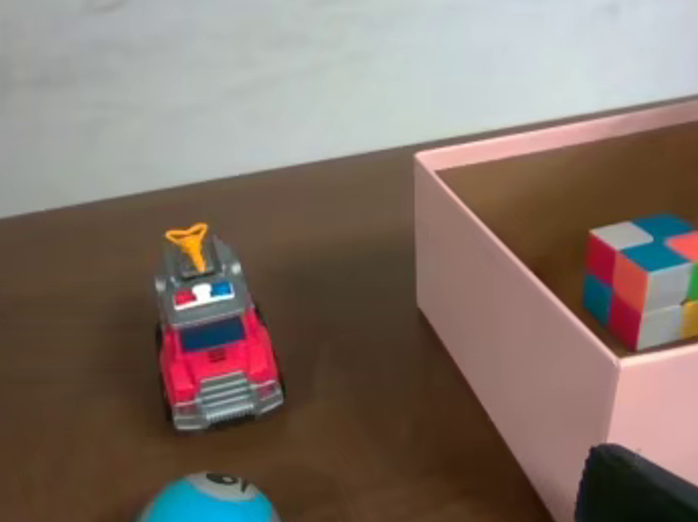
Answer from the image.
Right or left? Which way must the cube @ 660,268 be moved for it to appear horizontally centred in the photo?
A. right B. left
B.
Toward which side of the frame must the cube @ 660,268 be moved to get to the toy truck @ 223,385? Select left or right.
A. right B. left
B.
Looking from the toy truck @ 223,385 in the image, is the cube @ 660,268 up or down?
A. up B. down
A.
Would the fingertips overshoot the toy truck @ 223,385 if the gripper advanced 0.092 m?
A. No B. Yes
A.
